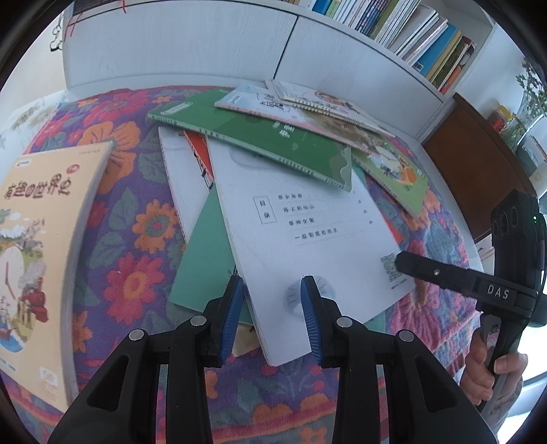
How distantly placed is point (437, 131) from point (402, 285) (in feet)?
2.03

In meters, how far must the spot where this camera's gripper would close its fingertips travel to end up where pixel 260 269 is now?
0.01

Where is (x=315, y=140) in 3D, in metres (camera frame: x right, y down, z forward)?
(0.051, -0.101, 0.224)

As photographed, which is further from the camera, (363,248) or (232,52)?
(232,52)

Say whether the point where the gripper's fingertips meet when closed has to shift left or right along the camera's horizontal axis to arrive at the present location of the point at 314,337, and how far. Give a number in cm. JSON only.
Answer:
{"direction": "right", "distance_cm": 1.9}

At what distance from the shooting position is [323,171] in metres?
0.19

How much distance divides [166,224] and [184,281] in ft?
0.17

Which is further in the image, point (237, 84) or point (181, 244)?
point (237, 84)

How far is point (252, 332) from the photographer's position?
0.12 metres

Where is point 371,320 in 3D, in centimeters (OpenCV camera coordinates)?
(8.1, 7.5, 14.4)

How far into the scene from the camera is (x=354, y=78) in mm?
363

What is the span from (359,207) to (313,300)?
0.436ft

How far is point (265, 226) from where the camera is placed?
152 mm

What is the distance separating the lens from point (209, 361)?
0.207 ft

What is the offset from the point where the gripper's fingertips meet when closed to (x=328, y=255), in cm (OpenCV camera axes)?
(4.3, -1.4, 2.4)

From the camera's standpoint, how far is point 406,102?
16.04 inches

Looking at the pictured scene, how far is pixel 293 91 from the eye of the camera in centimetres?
33.0

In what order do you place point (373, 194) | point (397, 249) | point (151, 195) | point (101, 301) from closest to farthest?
point (101, 301)
point (151, 195)
point (397, 249)
point (373, 194)

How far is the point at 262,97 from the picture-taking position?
0.913 ft

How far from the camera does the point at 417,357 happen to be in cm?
5.0

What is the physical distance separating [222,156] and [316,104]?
21.3cm

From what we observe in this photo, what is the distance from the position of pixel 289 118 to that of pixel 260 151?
95 millimetres

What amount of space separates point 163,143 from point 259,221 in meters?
0.13

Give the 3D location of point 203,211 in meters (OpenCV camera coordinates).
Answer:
(-0.050, -0.012, 0.150)

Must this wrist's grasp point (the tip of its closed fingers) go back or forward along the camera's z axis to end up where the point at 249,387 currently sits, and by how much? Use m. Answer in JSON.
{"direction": "back", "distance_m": 0.023}

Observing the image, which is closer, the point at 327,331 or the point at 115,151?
the point at 327,331

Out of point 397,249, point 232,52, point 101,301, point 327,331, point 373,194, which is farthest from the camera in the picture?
point 232,52
